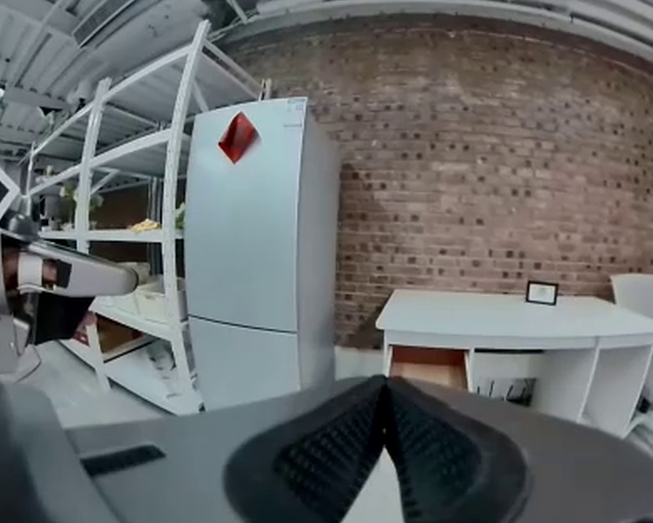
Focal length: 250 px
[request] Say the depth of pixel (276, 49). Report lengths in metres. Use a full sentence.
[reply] In this image, the depth of pixel (276, 49) is roughly 1.52 meters.
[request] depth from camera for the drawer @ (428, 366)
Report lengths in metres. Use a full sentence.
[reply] The camera sees the drawer @ (428, 366) at a depth of 0.90 meters.
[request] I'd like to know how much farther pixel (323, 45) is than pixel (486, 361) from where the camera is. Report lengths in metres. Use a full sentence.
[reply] The extra depth of pixel (323, 45) over pixel (486, 361) is 0.28 meters.
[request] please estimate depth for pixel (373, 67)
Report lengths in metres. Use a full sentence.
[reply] In this image, the depth of pixel (373, 67) is roughly 1.30 meters.
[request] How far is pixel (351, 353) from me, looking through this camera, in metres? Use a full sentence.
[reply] Pixel (351, 353) is at a depth of 1.51 meters.
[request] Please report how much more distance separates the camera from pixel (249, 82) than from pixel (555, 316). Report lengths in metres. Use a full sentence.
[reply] Subtracting the depth of pixel (555, 316) from that of pixel (249, 82) gives 0.57 meters.
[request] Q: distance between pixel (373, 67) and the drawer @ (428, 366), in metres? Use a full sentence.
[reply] Pixel (373, 67) and the drawer @ (428, 366) are 1.67 meters apart.
